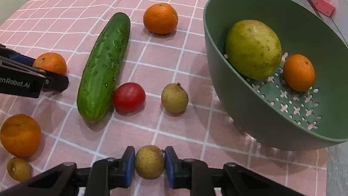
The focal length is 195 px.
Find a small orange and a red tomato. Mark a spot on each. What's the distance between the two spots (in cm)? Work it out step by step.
Small orange: pixel (299, 72), depth ~ 17.5 cm
Red tomato: pixel (129, 97), depth ~ 18.0 cm
Offset in the image plane ~ 19.5 cm
Depth offset = 18.0 - 17.5 = 0.5 cm
Total distance = sqrt(offset in the image plane**2 + depth offset**2) = sqrt(19.5**2 + 0.5**2) = 19.5 cm
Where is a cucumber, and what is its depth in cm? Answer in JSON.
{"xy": [105, 66], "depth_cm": 18.4}
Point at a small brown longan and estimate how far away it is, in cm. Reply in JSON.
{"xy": [149, 162], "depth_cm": 13.7}
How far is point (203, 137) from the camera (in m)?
0.18
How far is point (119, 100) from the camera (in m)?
0.18
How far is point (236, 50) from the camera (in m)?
0.18
